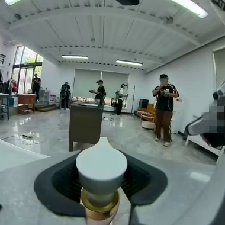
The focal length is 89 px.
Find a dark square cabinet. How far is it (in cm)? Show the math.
Position in the image: (86, 125)
Endpoints: (68, 125), (100, 128)
Size in pixels = sqrt((100 - 68)**2 + (128 - 125)**2) = 32 px
Actual size ~ 47.4 cm
Distance = focal length * actual size / size in pixels = 89 * 47.4 / 32 = 131.8 cm
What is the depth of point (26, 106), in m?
3.04
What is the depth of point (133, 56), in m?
3.36
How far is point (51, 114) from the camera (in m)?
3.41
